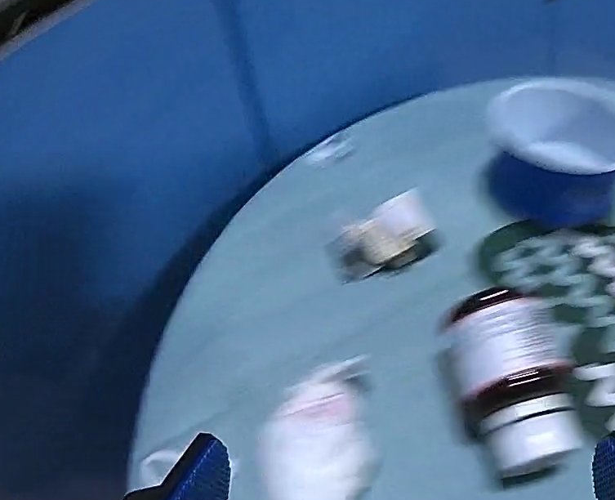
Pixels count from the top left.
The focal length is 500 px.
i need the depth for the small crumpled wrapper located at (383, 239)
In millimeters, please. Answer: 247
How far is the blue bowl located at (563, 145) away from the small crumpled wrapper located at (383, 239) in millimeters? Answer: 130
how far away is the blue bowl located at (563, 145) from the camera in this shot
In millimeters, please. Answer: 270
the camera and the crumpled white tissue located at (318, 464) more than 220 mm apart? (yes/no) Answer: no
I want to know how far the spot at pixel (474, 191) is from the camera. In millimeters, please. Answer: 283
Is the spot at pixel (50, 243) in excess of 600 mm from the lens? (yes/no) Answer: no
